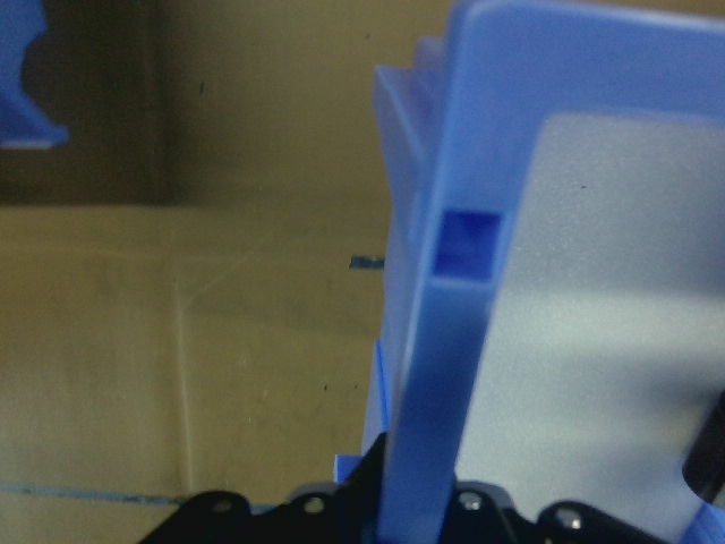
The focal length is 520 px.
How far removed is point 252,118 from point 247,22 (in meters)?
0.056

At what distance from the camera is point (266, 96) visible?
1.084 ft

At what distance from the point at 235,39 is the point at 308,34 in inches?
1.79

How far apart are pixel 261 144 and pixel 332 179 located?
51 millimetres

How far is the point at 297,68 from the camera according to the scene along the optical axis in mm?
323

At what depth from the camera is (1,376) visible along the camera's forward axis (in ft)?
1.377

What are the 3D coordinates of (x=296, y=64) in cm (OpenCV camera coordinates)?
(-4.4, -12.8, 32.3)

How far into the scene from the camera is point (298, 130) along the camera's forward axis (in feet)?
1.104

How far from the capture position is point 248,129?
0.338 metres

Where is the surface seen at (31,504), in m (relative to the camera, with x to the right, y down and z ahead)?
(-0.301, 0.210, 0.467)

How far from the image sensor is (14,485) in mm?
460

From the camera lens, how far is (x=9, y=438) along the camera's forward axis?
442 mm

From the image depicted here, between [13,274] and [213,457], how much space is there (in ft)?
0.684

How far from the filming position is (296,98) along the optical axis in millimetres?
330

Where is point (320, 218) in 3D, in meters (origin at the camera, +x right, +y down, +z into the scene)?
(-0.032, -0.036, 0.356)

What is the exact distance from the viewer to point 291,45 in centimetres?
31.9
